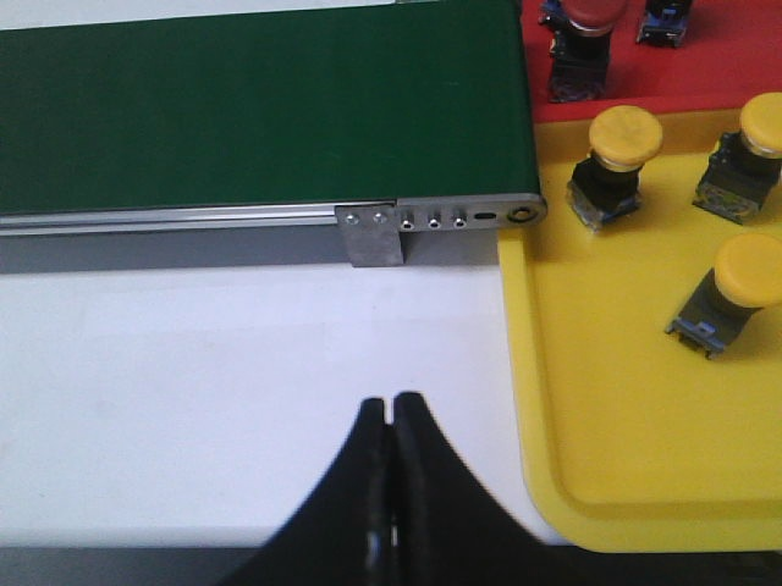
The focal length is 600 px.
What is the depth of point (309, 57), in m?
0.376
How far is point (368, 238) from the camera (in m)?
0.352
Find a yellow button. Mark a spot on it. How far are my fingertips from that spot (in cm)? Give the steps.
Where the fingertips would meet: at (399, 442), depth ~ 11.7 cm
Yellow button: at (748, 265), depth ~ 27.5 cm
Ahead = object depth - fingertip depth = 27.5 - 11.7 = 15.8 cm
Right of the fingertips ~ 16.0 cm
Down from the fingertips ~ -3.8 cm
Straight-line distance = sqrt(ahead**2 + right**2 + down**2) = sqrt(15.8**2 + 16.0**2 + (-3.8)**2) = 22.8 cm
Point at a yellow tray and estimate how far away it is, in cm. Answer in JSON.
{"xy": [653, 440], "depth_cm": 31.8}
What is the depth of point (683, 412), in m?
0.324
